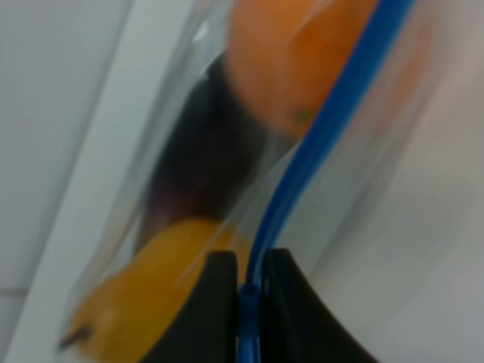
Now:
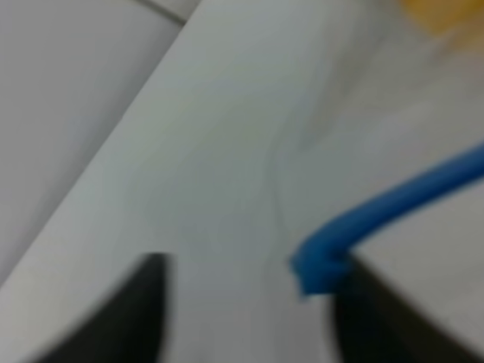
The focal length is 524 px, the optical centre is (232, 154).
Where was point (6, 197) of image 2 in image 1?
out of view
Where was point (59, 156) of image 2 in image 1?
out of view
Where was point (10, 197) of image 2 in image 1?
out of view
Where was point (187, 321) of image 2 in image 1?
out of view
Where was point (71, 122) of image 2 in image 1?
out of view
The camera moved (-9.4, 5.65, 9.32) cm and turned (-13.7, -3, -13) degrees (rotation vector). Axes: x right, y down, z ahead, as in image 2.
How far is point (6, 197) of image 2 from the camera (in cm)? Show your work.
In image 1: out of view, so can't triangulate
Depth by eye ≈ 38.3 cm
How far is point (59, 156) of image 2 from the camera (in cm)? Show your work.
In image 1: out of view, so can't triangulate
Depth by eye ≈ 36.9 cm
